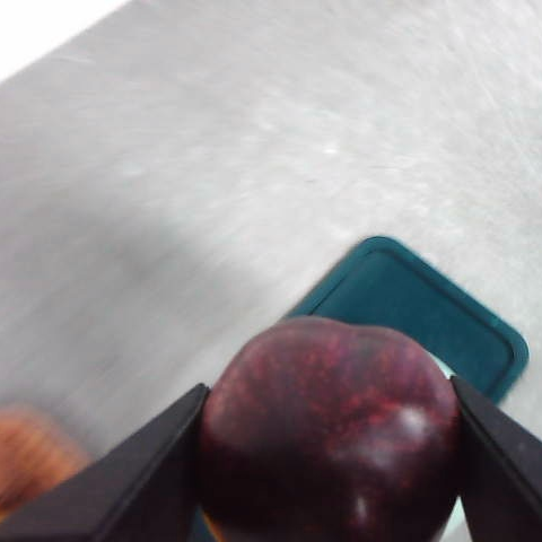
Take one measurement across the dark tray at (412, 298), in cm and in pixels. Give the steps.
Physical size ~ 16.7 cm
Opposite edges: (328, 273), (528, 355)
Size in the image = sqrt((528 - 328)**2 + (355 - 273)**2) = 216 px
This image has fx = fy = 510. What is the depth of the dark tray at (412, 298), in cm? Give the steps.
Depth = focal length * physical size / size in the image = 510 * 16.7 / 216 = 39.4 cm
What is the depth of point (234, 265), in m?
0.415
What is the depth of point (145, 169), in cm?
44.7
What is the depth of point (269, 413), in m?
0.092
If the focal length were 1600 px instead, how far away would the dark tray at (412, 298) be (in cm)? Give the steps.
Depth = focal length * physical size / size in the image = 1600 * 16.7 / 216 = 123.7 cm
